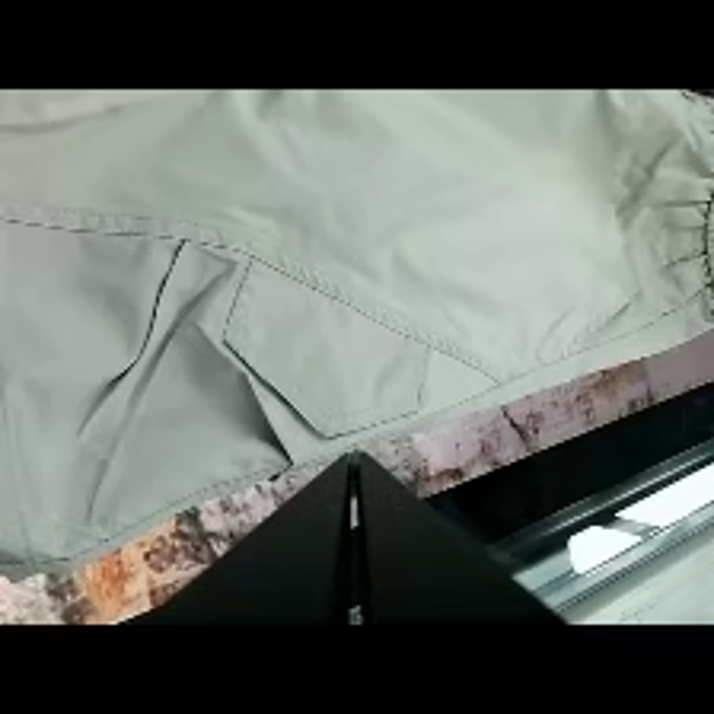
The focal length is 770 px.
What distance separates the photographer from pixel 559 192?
1.428 ft

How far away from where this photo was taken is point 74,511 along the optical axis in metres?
0.300

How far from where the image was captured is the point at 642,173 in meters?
0.471

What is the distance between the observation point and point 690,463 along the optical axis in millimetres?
515

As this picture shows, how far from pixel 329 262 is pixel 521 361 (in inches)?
5.22

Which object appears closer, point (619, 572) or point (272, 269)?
point (272, 269)

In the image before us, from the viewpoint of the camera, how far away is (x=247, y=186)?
0.336m

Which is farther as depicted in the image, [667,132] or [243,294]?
[667,132]

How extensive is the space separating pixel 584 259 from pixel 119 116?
27.4 cm

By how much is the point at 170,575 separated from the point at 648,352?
323 mm

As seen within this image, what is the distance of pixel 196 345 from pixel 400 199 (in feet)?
0.422

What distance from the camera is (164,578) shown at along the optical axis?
329 millimetres

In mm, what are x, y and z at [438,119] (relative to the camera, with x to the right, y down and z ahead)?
(53, -127, 388)

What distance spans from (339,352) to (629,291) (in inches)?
8.36

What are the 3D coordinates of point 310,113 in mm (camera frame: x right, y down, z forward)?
(-10, -118, 351)

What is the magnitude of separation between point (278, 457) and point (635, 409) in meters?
0.264

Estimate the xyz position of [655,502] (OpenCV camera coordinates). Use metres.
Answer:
(0.210, 0.086, 0.499)

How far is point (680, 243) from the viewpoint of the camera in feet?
1.614

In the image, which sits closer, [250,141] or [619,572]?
[250,141]

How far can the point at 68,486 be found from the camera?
0.299 m

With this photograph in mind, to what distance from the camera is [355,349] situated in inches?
14.45
